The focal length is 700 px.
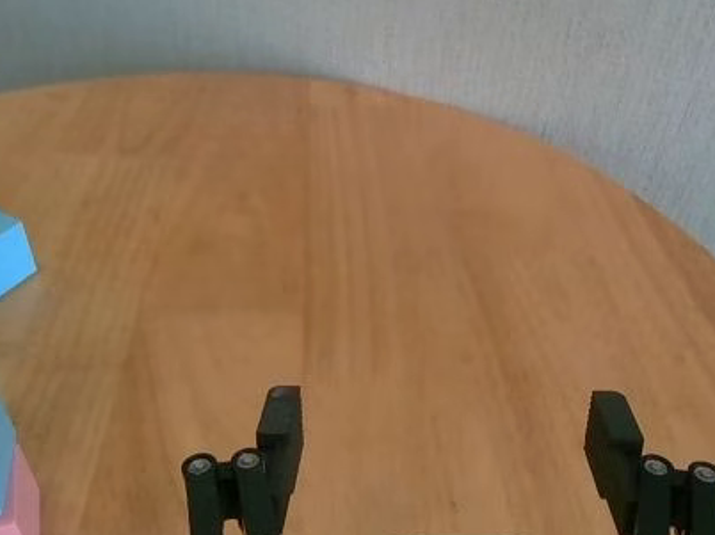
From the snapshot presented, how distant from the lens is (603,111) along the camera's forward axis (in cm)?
44.0

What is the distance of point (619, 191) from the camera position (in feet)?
1.35

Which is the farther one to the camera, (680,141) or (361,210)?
(680,141)

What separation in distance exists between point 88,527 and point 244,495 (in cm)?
14.2

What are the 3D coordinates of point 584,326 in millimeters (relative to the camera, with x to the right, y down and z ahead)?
(107, 28, 328)

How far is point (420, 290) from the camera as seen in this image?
34.5cm

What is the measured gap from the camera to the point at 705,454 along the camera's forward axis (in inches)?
10.90

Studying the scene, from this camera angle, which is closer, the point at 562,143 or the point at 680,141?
the point at 680,141

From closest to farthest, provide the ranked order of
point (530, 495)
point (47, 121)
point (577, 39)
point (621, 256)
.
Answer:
point (530, 495)
point (621, 256)
point (577, 39)
point (47, 121)

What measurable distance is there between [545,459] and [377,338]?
8.9cm

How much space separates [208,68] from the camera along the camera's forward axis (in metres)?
0.56

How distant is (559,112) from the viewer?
1.491 feet

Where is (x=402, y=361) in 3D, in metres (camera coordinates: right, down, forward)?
(0.020, 0.041, 0.311)

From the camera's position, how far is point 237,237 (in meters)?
0.37

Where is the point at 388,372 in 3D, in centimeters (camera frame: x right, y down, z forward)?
(1.4, 4.5, 30.7)

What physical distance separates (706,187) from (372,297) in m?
0.25

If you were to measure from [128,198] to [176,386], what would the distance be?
0.14m

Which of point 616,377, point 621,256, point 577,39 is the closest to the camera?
point 616,377

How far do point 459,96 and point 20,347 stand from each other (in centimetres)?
31.4

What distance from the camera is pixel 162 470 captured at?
269 millimetres

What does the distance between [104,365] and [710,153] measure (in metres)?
0.37

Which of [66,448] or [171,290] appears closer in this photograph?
[66,448]

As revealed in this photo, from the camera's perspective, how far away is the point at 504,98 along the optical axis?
466 mm
